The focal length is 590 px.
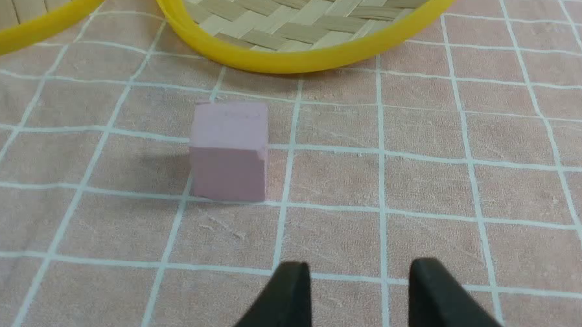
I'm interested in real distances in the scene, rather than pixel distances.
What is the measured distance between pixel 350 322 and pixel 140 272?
8.6 cm

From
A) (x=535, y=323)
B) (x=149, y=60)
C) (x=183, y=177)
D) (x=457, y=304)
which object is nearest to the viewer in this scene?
(x=457, y=304)

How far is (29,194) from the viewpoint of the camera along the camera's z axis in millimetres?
269

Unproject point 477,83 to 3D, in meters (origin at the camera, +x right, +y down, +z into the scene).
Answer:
(0.107, -0.046, 0.331)

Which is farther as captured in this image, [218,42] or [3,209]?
[218,42]

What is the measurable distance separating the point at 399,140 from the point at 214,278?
0.119 metres

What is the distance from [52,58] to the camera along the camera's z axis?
33.7 cm

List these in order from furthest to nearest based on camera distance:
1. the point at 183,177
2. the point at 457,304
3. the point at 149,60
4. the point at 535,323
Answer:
the point at 149,60 → the point at 183,177 → the point at 535,323 → the point at 457,304

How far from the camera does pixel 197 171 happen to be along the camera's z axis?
25.3 centimetres

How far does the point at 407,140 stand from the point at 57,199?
6.61 inches

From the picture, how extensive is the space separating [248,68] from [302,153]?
6.6cm

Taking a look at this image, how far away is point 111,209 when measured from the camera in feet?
0.866

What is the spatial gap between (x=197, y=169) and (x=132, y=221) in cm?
3.7

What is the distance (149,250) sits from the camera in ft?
0.816

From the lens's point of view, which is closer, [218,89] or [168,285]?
[168,285]

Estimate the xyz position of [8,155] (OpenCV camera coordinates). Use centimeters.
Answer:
(-13.3, -0.4, 28.5)

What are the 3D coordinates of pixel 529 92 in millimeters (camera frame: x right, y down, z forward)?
(135, -40, 327)

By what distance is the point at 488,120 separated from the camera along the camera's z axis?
309mm

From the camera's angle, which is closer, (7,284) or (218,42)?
(7,284)

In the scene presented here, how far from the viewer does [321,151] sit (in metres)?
0.291

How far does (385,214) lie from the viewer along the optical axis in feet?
0.864

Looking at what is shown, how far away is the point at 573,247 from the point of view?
0.252 metres

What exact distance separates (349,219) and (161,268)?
0.083 meters
